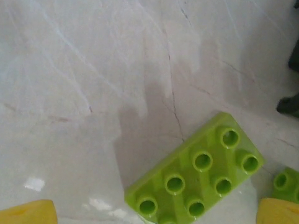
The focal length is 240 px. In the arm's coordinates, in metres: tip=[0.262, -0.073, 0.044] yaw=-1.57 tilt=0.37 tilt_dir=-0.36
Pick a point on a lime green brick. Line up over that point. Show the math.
Lime green brick: at (194, 175)
Spot straight below the gripper: (150, 193)
Gap right in the image ≈ 0.021 m
Gap up in the image ≈ 0.007 m
Image right, in the arm's axes = (cos(yaw), sin(yaw)) = (cos(-1.57), sin(-1.57)) = (0.001, -1.000)
Image up, in the arm's axes = (-sin(yaw), cos(yaw)) = (1.000, 0.001)
Move = gap right × image right + gap up × image up = 0.021 × (0.001, -1.000) + 0.007 × (1.000, 0.001) = (0.007, -0.021) m
Goal = tip + move = (0.262, -0.073) + (0.007, -0.021) = (0.269, -0.094) m
Distance to move = √(0.007² + (-0.021)²) = 0.022 m
Lined up before moving (within 0.02 m)? 0.022 ≥ 0.02, so no
